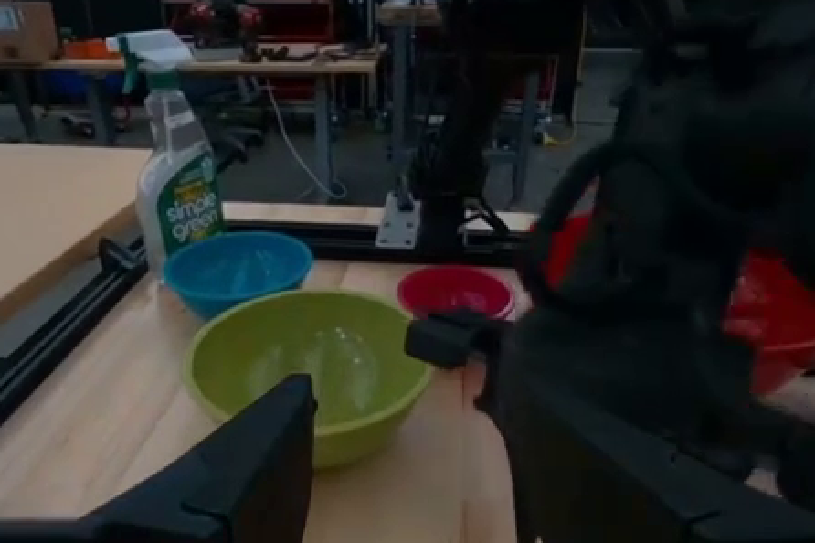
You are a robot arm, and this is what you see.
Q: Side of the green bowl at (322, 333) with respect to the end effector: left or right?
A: left
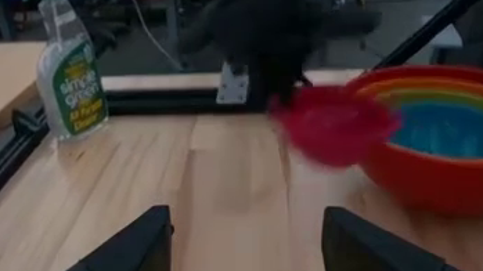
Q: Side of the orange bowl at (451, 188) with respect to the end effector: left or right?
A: right
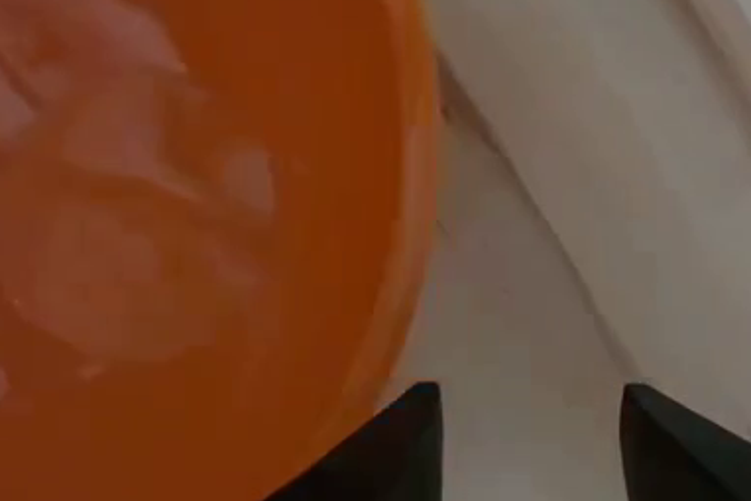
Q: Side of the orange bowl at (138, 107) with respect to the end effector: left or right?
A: left
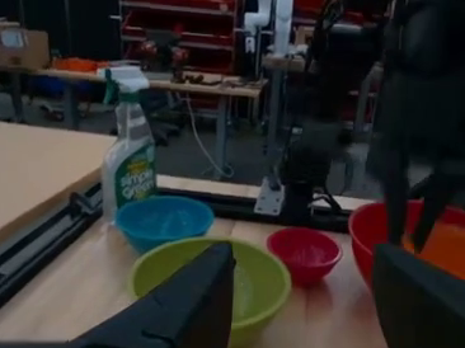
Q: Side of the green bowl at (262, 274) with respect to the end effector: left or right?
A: left
